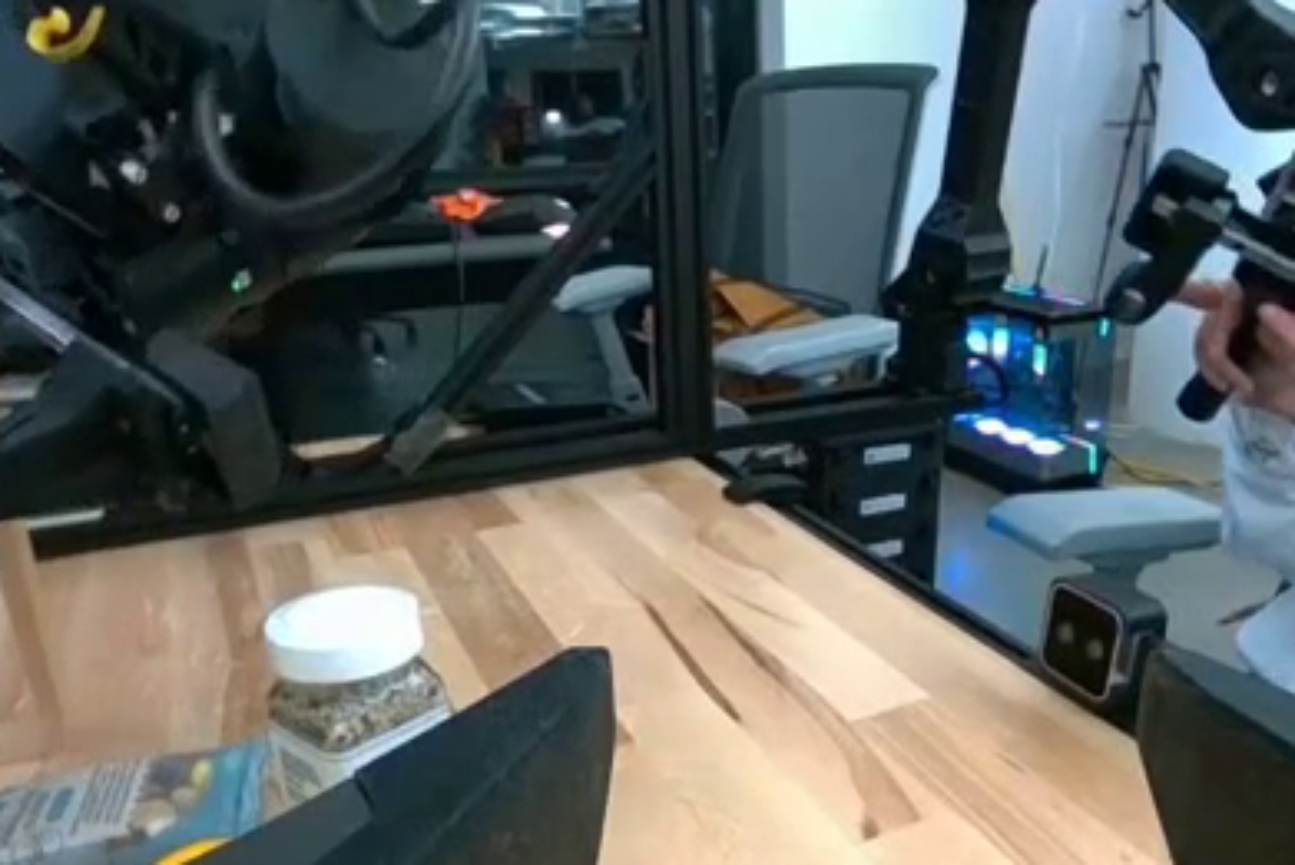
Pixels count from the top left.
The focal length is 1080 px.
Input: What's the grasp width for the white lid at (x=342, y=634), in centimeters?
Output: 4.4 cm
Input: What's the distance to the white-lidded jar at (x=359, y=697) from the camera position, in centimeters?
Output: 31.6 cm
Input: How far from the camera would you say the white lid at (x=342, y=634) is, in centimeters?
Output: 31.7 cm
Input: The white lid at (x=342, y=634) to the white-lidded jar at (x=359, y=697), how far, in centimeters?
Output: 1.9 cm
